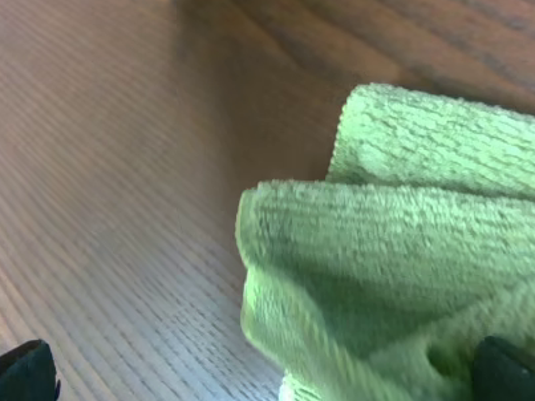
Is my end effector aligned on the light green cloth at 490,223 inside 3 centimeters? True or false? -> False.
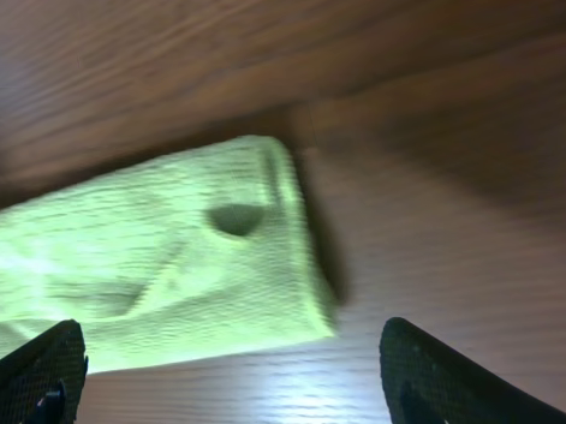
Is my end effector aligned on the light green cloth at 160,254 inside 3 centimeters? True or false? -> False.
